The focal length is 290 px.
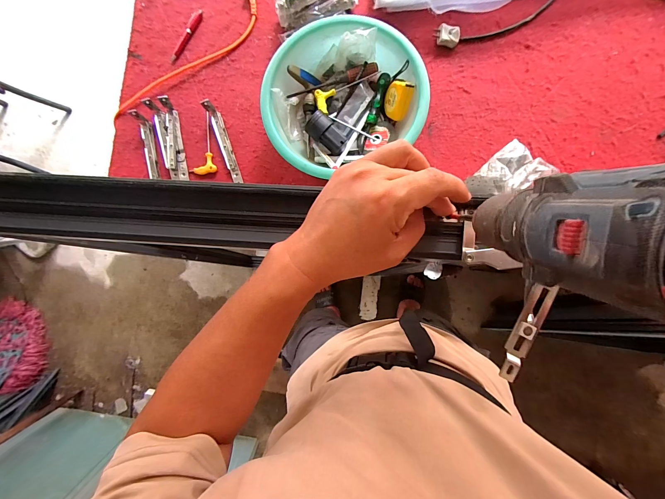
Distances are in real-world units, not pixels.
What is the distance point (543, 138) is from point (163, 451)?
0.822m

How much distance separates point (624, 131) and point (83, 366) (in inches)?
92.77

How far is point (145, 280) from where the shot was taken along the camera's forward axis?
5.057ft

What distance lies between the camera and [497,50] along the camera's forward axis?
25.14 inches

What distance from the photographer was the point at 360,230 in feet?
0.728

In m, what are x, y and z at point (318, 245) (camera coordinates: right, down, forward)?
(-0.012, -0.003, 0.243)

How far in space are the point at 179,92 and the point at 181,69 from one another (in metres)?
0.059

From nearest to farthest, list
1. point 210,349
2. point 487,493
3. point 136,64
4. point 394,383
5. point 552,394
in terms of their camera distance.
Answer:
point 487,493 → point 210,349 → point 394,383 → point 136,64 → point 552,394

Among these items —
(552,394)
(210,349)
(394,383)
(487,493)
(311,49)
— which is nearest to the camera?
(487,493)

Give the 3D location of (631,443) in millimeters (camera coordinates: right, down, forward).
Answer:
(1399, 910, 1338)

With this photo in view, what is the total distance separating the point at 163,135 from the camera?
26.60 inches

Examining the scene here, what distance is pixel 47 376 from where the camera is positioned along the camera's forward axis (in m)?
1.577

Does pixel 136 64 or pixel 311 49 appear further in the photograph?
pixel 136 64

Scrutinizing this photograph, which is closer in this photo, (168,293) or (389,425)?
(389,425)

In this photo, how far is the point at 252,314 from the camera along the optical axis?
26.1 cm

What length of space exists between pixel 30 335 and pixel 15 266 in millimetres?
385

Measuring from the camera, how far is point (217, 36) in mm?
694

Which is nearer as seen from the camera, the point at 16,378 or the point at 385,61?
the point at 385,61

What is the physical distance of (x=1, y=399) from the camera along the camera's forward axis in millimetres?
1451

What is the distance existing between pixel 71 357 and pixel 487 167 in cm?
213.3

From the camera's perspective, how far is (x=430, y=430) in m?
0.268

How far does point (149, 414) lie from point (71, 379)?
183.8 centimetres

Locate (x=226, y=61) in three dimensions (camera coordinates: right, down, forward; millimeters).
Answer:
(-256, -456, 693)
